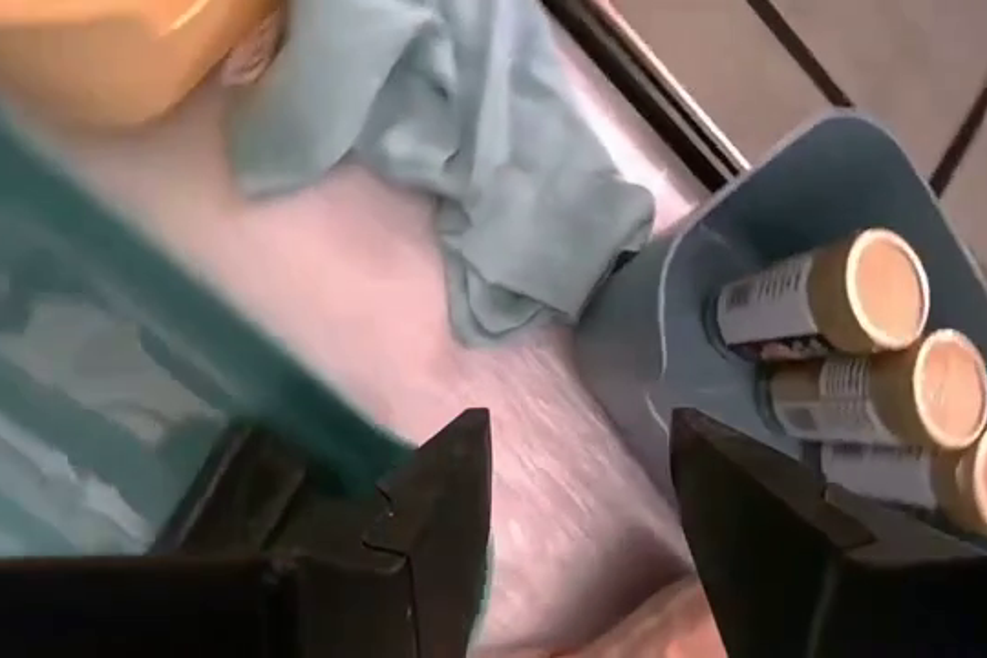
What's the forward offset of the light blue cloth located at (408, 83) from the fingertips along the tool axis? about 0.23 m
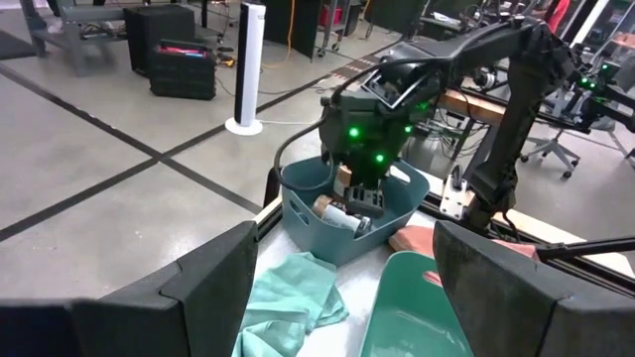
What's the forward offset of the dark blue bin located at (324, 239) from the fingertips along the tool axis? about 0.37 m
